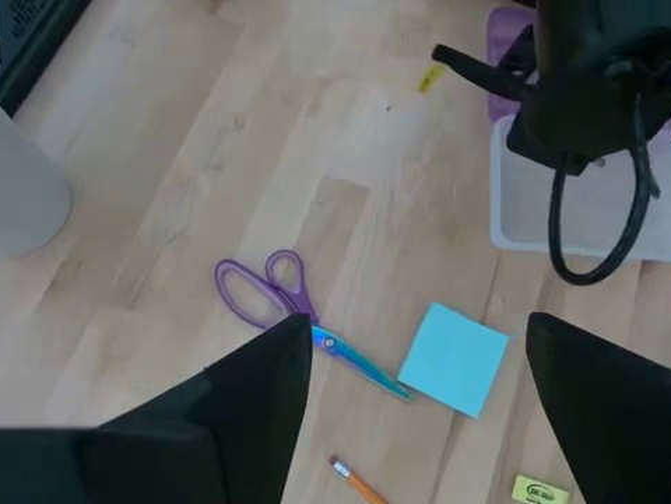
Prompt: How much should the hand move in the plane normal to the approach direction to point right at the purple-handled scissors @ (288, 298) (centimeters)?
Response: It's 9.4 cm to the left and 11.8 cm down.

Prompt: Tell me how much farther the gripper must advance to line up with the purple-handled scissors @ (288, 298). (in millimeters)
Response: About 270 mm.

